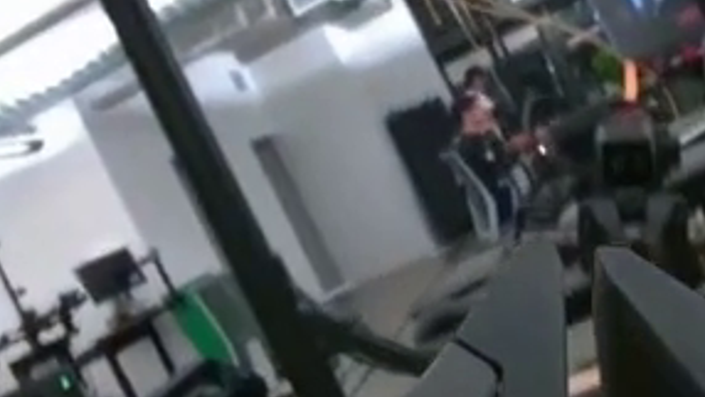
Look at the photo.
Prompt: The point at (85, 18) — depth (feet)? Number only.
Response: 15.3

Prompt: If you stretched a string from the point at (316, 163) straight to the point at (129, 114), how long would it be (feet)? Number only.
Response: 3.7

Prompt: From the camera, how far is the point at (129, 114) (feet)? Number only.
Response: 16.3

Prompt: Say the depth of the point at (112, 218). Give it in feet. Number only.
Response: 16.2

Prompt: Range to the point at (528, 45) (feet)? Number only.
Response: 15.3

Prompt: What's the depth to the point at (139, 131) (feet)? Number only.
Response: 16.3

